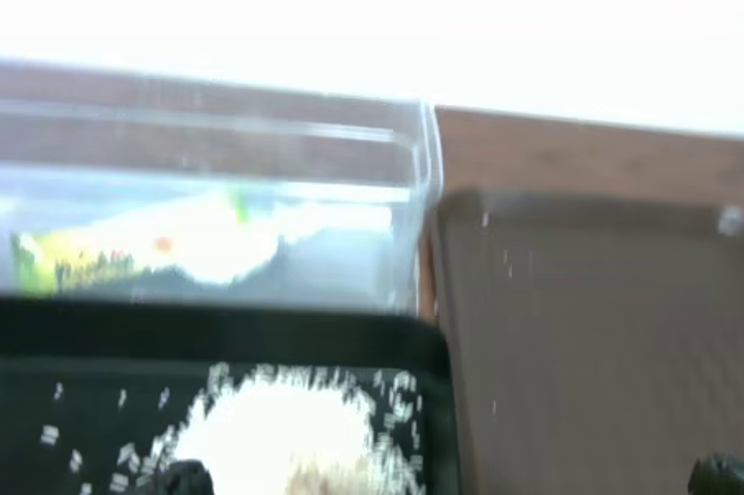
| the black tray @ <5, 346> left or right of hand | left |
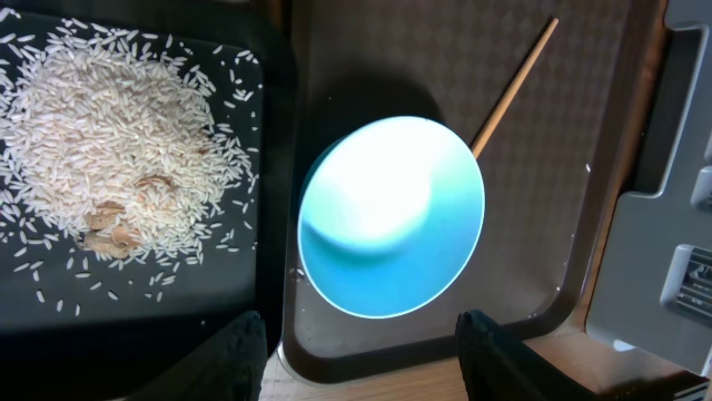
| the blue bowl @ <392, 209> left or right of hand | right |
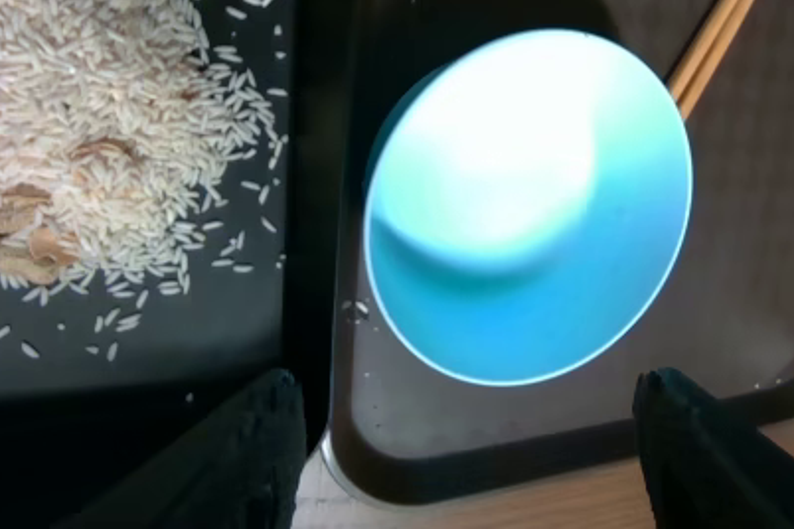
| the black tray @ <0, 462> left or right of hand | left |
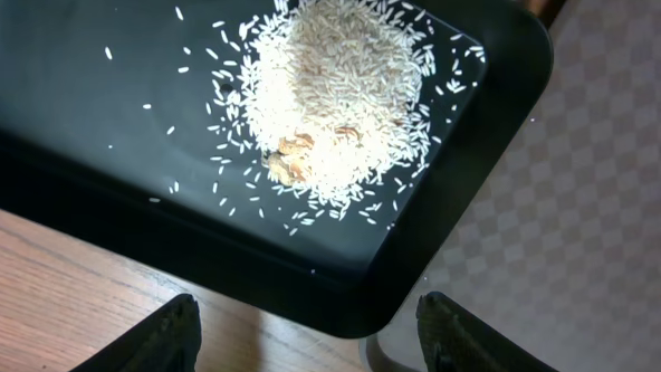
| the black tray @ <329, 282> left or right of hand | right |
